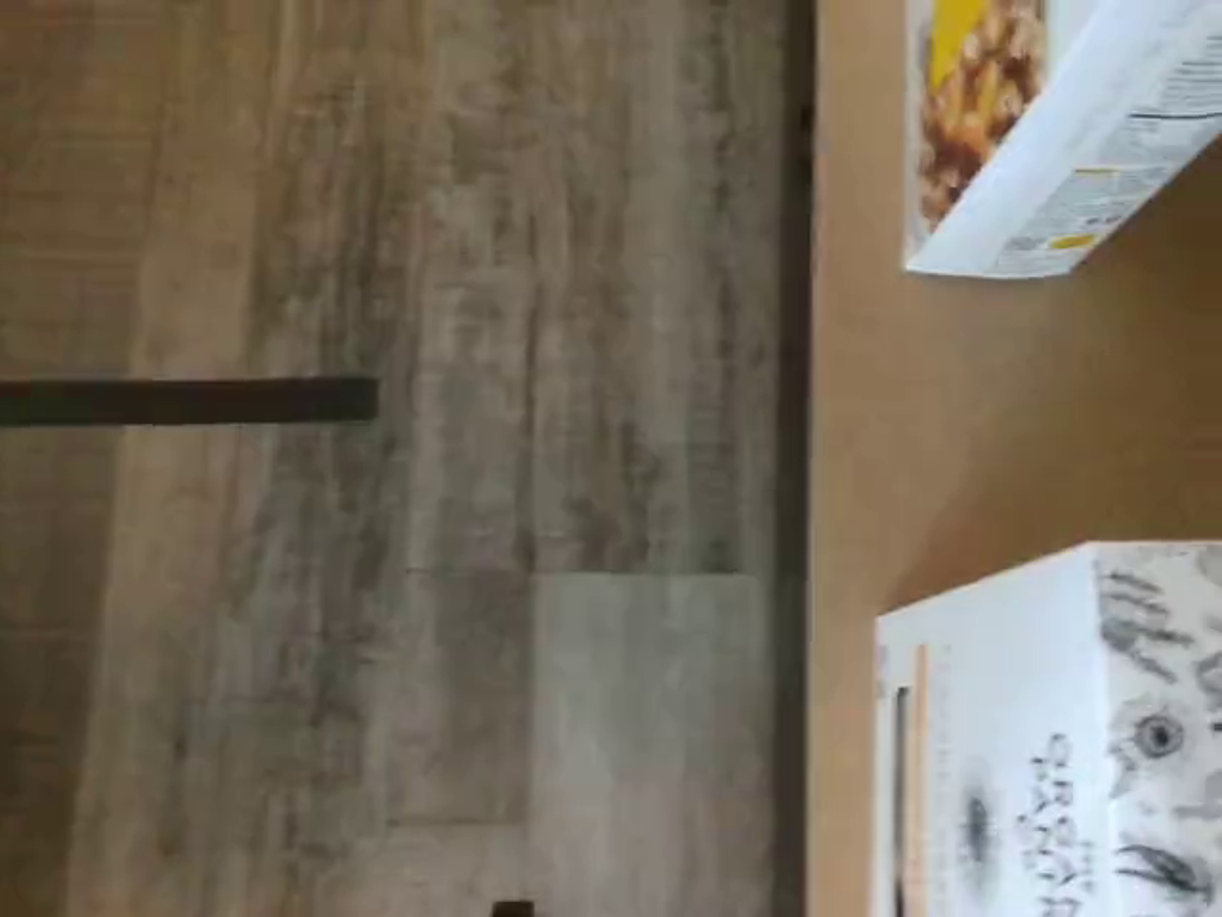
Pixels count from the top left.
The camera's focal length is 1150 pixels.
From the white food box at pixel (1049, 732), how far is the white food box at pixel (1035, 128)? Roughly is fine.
About 16 cm, straight-line.

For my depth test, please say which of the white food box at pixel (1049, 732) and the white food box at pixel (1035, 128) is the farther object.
The white food box at pixel (1035, 128) is the more distant one.

